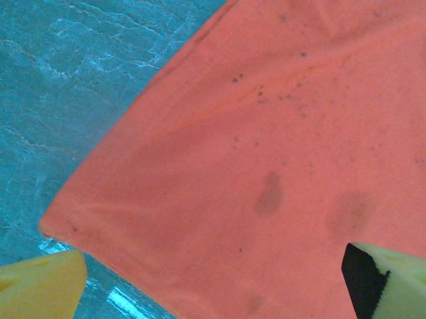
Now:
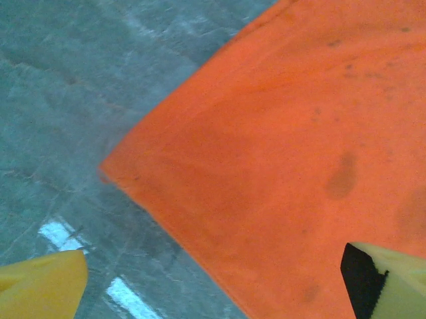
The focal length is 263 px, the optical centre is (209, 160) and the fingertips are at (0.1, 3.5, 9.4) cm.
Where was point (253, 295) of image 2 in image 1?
[200, 315]
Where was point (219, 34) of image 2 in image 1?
[128, 67]
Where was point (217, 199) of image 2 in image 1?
[152, 235]
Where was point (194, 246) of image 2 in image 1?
[138, 280]
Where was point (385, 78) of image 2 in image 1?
[297, 98]
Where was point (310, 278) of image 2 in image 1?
[253, 291]
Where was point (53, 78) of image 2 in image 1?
out of view
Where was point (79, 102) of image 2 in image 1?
[4, 145]
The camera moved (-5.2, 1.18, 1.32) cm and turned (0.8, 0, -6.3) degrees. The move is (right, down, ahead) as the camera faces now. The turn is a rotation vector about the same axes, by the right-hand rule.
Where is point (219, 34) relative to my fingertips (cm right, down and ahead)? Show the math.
In image 1: (128, 67)
Lens distortion: small
With the camera's turn undone = (128, 67) rotated by (-0.8, 0, 6.3) degrees = (139, 63)
Disparity in x = 139 - 219 = -80 px
Pixels from centre = 139 - 209 = -70 px
Depth = (focal length * move right - pixels from centre * move ahead) / disparity = (263 * (-5.2) - (-70) * 1.32) / (-80) = (-1367.6 - (-92.4)) / (-80) = -1275.2 / (-80) = 15.9 cm
Right of the camera = (x - centre x) * depth / focal length = (219 - 209) * 15.9 / 263 = 0.6 cm
Down from the camera = (y - centre y) * depth / focal length = (34 - 160) * 15.9 / 263 = -7.6 cm
From the fingertips = (right, down, depth) - fingertips = (0.6, -7.6, 15.9) - (0.1, 3.5, 9.4) = (0.5, -11.1, 6.5) cm
Between the fingers? no
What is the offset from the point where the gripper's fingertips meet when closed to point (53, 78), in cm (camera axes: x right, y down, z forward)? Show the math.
In image 1: out of view, so can't triangulate
Estimated depth ~ 14.3 cm
Right of the camera = (x - centre x) * depth / focal length = (53 - 209) * 14.3 / 263 = -8.5 cm
Down from the camera = (y - centre y) * depth / focal length = (78 - 160) * 14.3 / 263 = -4.5 cm
From the fingertips = (right, down, depth) - fingertips = (-8.5, -4.5, 14.3) - (0.1, 3.5, 9.4) = (-8.6, -8.0, 4.9) cm
Between the fingers? no
